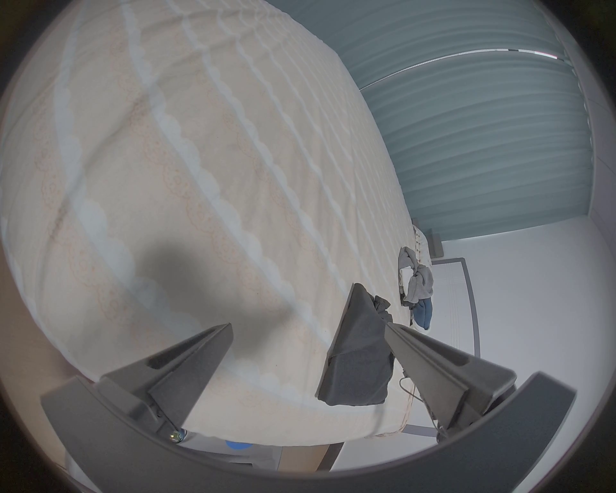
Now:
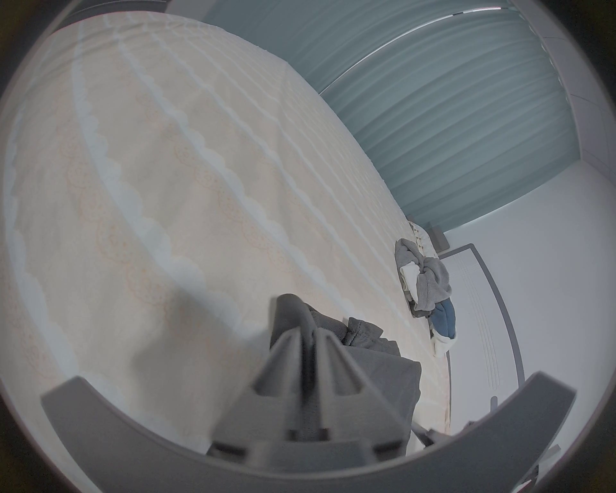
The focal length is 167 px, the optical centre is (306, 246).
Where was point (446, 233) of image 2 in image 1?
[443, 242]
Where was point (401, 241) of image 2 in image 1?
[405, 248]
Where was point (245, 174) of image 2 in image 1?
[346, 216]
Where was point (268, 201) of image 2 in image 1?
[353, 232]
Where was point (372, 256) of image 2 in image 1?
[386, 260]
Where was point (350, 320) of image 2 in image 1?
[376, 296]
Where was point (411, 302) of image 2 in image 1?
[402, 295]
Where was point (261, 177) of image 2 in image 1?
[351, 216]
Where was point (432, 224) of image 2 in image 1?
[433, 231]
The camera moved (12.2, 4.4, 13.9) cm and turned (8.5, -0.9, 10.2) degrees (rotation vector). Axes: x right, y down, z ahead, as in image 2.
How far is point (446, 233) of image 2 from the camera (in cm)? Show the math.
Same point in image 1: (443, 242)
Lens distortion: too large to triangulate
Depth ≈ 139.2 cm
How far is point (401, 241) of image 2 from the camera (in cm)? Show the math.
Same point in image 1: (405, 248)
Lens distortion: too large to triangulate
Depth ≈ 47.4 cm
